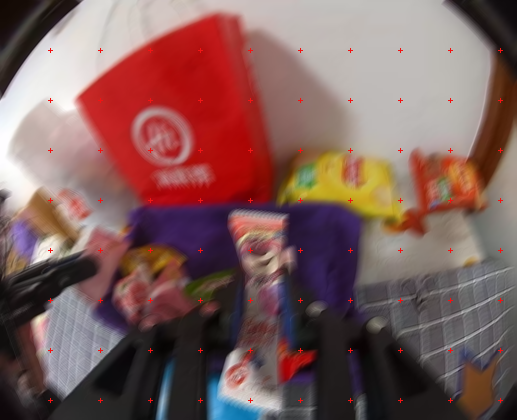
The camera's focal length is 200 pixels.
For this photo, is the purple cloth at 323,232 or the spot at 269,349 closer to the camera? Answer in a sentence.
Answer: It looks like the spot at 269,349 is nearer.
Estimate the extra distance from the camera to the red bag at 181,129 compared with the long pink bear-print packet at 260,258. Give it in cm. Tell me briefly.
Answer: 8.2 centimeters.
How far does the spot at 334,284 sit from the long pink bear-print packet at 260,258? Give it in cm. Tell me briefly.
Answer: Estimated: 12.7 centimeters.
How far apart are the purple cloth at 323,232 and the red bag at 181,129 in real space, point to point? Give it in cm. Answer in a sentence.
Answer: It's about 21.1 centimeters.
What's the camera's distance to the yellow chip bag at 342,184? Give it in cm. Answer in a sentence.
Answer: The yellow chip bag at 342,184 sits about 26.3 centimeters away.
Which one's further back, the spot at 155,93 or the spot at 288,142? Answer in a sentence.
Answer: It would be the spot at 288,142.
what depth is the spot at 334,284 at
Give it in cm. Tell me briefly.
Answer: Roughly 19.9 centimeters.
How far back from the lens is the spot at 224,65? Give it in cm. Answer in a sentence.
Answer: That's 13.2 centimeters.
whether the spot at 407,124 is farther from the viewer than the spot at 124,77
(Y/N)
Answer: Y
